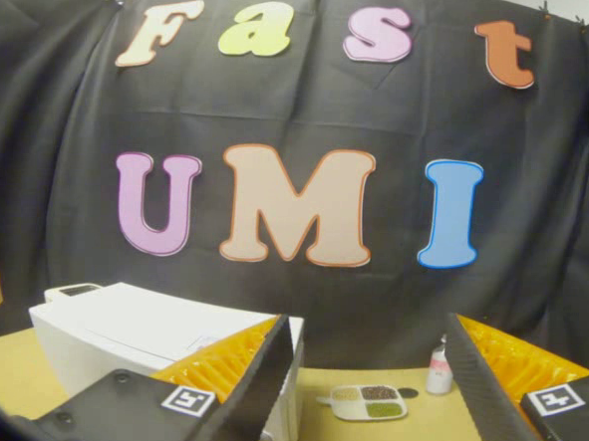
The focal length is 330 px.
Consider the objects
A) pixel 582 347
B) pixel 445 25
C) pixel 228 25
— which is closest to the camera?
pixel 582 347

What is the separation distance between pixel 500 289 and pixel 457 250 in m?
0.190

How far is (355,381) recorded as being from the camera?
733mm

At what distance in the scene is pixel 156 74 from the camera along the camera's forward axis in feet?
2.761

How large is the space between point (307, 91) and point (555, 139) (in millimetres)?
731

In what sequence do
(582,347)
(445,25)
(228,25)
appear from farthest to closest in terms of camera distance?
1. (228,25)
2. (445,25)
3. (582,347)

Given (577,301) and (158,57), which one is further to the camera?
(158,57)

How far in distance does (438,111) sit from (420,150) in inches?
5.40

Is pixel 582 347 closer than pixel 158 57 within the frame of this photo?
Yes

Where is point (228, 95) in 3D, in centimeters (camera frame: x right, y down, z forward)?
(-20.2, -38.7, 82.8)

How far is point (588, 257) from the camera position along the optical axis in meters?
0.601

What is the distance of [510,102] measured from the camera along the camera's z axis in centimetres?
69.7

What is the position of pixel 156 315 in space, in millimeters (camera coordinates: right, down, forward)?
(-267, 203, 541)

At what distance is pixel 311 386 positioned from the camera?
28.03 inches

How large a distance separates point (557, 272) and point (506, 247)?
21.6cm

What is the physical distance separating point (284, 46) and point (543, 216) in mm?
938

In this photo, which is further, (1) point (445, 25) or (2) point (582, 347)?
(1) point (445, 25)

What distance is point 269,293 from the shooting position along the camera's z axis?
0.823 m

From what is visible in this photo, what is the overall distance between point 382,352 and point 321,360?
168 millimetres

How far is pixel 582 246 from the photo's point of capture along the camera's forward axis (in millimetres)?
628

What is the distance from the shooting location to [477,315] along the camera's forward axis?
0.749 meters

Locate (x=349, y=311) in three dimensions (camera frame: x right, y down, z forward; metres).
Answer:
(0.132, 0.271, 0.799)

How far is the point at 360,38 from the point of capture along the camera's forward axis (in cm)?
77.9
